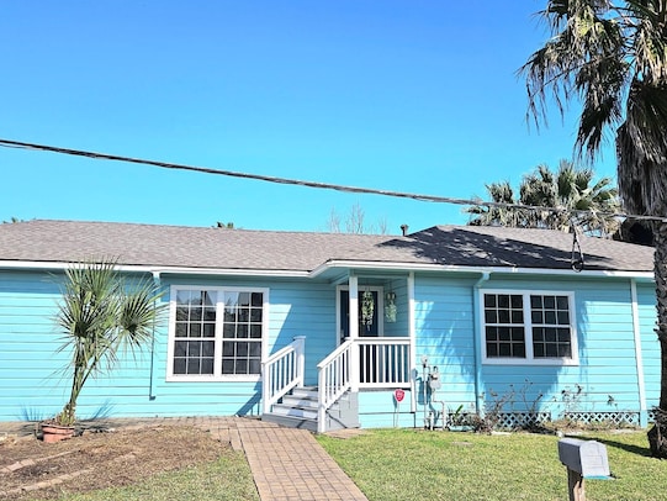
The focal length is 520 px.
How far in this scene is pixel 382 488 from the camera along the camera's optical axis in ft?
19.8

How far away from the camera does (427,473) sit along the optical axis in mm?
6793

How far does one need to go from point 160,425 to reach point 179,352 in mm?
1892

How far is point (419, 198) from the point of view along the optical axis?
271 inches

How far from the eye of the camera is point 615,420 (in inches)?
438

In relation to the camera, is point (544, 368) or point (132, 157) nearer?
point (132, 157)

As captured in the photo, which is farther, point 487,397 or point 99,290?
point 487,397

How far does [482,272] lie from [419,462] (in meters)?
4.64

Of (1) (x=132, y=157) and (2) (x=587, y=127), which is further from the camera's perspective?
(2) (x=587, y=127)

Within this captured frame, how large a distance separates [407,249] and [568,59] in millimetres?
4782

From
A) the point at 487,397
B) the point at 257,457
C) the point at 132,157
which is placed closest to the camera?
the point at 132,157

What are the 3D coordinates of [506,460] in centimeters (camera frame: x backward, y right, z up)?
(-760, 249, -304)

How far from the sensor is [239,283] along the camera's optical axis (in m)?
11.7

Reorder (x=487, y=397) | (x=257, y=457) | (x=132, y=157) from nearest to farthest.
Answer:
(x=132, y=157), (x=257, y=457), (x=487, y=397)

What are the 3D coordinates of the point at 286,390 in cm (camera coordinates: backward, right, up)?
(-1109, -100, -297)

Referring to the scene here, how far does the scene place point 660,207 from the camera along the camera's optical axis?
27.7 feet

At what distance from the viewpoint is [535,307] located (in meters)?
11.4

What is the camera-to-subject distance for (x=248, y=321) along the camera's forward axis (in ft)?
38.2

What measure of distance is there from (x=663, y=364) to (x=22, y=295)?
1193 centimetres

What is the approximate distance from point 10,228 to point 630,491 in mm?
13762

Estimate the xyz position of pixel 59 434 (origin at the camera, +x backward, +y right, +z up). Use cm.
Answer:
(-833, -440, -296)

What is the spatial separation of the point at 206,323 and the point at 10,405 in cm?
410

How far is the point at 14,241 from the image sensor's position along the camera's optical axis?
458 inches
